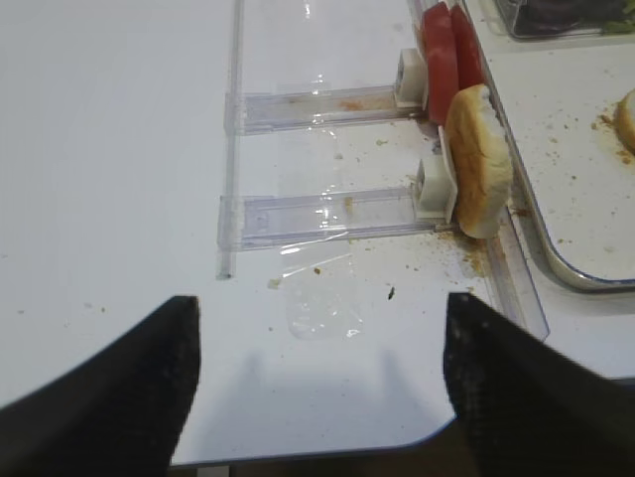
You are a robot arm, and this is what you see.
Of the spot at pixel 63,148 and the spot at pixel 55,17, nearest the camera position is the spot at pixel 63,148.
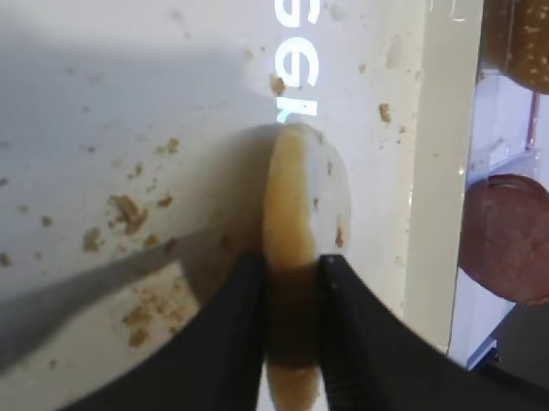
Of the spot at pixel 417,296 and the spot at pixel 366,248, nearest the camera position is the spot at pixel 366,248.
